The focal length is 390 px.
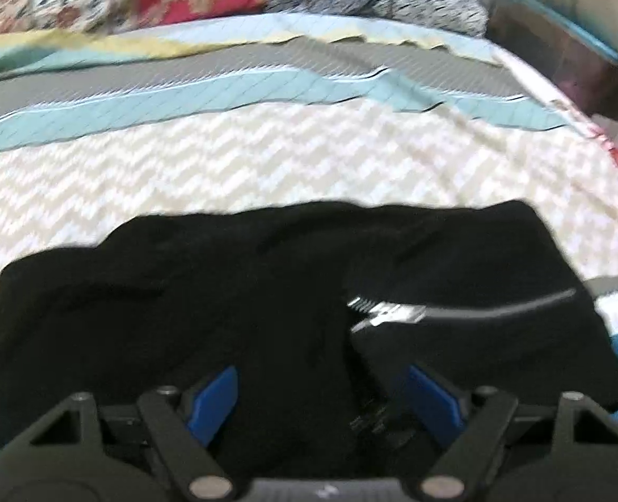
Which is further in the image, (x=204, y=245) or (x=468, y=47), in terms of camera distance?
(x=468, y=47)

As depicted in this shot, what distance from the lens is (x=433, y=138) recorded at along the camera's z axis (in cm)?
40.9

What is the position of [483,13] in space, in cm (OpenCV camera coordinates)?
(37.4, -53.2, 69.0)

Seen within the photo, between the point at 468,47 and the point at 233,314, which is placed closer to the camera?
the point at 233,314

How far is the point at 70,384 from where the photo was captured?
0.168 m

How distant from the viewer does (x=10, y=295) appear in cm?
19.6

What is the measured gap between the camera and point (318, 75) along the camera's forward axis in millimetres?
467

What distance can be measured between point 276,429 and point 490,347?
13.6 centimetres

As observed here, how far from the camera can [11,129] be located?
35.6 cm

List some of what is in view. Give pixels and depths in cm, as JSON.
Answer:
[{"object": "patterned bedspread", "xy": [222, 165], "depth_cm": 34.4}]

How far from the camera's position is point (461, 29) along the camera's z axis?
2.268 feet

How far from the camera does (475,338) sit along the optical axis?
0.720 feet

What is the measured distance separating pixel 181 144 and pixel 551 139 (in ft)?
1.575

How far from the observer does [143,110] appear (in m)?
0.396

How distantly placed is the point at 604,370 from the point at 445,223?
158 mm

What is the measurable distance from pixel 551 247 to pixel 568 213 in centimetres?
12.5

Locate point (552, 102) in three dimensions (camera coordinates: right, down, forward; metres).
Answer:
(0.440, -0.282, 0.584)

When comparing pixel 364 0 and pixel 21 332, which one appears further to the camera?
pixel 364 0
